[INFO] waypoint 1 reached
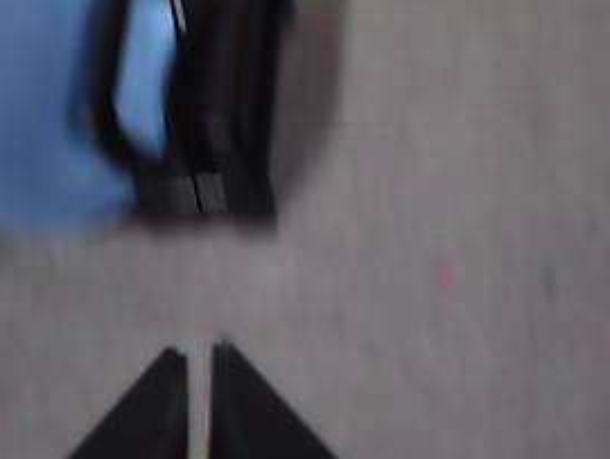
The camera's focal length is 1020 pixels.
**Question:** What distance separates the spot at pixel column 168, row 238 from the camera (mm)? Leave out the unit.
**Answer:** 414

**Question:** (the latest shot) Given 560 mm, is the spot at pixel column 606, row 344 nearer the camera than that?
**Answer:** Yes

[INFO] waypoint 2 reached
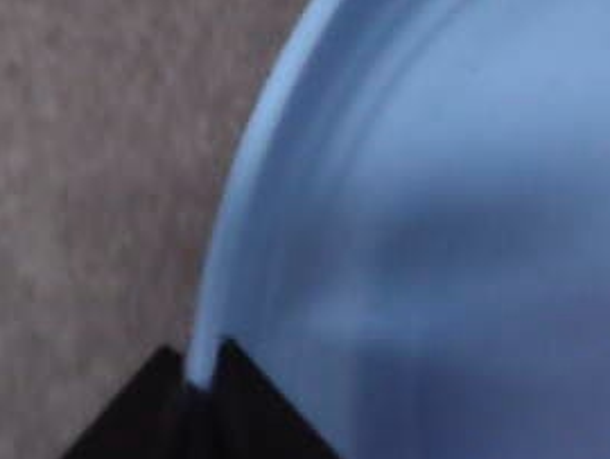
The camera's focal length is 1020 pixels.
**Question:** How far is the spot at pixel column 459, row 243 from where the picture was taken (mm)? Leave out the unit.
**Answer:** 136

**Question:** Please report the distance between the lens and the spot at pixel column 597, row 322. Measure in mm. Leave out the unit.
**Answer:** 143

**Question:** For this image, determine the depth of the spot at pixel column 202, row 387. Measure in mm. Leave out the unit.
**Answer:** 113

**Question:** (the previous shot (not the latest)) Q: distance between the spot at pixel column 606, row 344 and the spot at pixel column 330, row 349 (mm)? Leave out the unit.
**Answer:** 95

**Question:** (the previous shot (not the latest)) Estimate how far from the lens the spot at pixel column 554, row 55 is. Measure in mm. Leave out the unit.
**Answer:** 420

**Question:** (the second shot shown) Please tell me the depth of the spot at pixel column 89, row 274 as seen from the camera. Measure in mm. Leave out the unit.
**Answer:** 146

